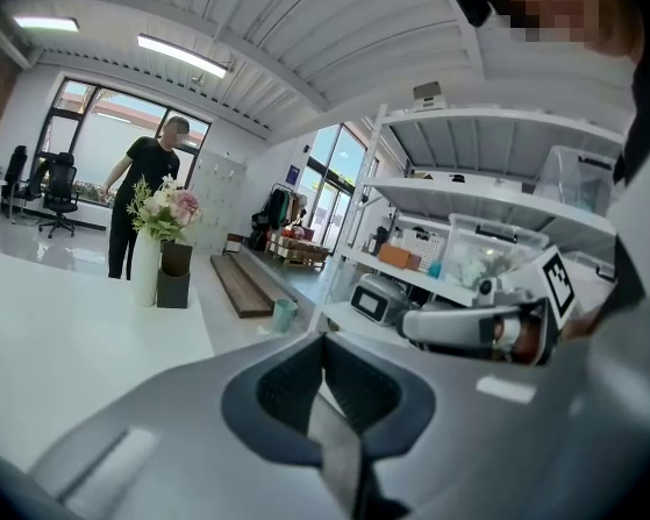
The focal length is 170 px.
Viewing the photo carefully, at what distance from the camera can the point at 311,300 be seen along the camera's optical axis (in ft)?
6.442

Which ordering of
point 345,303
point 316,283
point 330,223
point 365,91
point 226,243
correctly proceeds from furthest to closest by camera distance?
point 330,223, point 226,243, point 316,283, point 365,91, point 345,303

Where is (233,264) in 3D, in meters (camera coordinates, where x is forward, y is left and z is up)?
(2.724, 1.530, -0.093)

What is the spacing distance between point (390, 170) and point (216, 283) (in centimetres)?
745.8

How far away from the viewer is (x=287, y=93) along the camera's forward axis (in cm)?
189.3

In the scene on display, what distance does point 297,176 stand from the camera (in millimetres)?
4075

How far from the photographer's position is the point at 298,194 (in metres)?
3.930

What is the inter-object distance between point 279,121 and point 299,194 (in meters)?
1.667

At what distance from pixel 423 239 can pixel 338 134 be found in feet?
17.880

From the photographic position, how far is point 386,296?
96.8cm

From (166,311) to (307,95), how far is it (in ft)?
8.598

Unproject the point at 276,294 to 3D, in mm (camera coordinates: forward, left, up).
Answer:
(2012, 572, -416)

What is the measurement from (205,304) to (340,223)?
5100 millimetres

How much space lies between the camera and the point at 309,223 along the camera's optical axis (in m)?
5.178

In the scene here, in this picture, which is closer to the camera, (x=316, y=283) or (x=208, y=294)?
(x=208, y=294)

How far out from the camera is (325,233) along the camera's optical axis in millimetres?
5718

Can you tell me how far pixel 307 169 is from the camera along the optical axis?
4.538 m

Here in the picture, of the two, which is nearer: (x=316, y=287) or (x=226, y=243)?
(x=316, y=287)

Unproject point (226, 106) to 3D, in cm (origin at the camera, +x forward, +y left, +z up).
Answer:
(235.1, 187.8, 290.8)

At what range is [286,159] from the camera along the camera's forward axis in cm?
374.6

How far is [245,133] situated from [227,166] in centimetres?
103.8

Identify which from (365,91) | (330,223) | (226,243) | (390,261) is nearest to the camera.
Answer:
(390,261)

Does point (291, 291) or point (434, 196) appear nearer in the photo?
point (434, 196)
